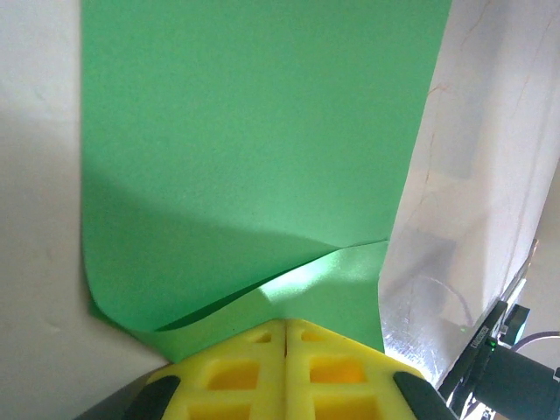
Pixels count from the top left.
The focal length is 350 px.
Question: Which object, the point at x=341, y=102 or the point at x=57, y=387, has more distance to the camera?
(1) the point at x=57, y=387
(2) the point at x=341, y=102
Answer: 2

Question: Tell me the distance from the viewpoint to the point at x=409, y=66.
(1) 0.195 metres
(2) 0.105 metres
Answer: 2

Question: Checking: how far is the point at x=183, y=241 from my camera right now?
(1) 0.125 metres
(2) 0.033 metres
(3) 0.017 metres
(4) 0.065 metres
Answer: 4

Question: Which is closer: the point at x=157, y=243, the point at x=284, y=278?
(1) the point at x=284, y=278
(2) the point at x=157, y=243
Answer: 2

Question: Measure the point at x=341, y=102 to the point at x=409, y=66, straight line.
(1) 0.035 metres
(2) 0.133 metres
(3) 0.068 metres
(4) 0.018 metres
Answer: 1

